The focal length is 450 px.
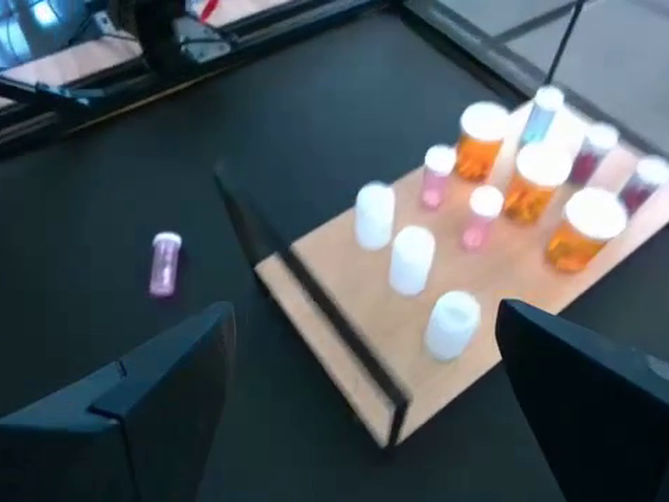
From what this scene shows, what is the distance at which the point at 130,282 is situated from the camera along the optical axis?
0.464 meters

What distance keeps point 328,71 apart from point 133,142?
0.910 ft

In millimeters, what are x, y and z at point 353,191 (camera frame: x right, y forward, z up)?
(21, 526, 68)

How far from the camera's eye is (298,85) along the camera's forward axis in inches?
24.54

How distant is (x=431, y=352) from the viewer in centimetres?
38.0

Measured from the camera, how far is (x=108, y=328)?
43.8 cm

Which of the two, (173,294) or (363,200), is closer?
(363,200)

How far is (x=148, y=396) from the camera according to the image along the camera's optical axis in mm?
67

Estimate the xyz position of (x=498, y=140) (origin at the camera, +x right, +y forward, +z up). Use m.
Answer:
(0.150, 0.421, 0.102)

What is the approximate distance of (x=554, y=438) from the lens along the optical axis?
8.6cm

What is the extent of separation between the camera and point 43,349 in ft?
1.403

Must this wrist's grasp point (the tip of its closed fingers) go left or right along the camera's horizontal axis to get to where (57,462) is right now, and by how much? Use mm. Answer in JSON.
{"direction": "left", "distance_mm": 40}

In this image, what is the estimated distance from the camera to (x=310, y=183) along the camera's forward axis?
1.750ft

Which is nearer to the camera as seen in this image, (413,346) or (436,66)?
(413,346)

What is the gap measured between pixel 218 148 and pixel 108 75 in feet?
0.722

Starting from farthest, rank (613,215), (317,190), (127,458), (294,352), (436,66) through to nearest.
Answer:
1. (436,66)
2. (317,190)
3. (294,352)
4. (613,215)
5. (127,458)

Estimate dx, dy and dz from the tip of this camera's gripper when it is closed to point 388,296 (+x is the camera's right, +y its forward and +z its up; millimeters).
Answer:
(38, 301, -22)

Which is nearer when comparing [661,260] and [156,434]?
[156,434]

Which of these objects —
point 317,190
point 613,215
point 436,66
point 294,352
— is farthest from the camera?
point 436,66

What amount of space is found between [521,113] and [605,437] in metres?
0.520

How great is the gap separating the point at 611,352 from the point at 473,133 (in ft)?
1.235

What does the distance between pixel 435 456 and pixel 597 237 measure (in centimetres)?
21.8

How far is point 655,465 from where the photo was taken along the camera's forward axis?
6.2cm

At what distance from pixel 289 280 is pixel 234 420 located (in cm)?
13.0

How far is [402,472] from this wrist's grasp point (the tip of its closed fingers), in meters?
0.312

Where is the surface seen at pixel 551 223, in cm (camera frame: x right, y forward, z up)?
(21.2, 44.8, 2.7)

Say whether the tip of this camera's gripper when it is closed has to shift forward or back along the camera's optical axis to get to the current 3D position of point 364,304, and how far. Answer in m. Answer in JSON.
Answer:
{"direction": "forward", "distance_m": 0.297}
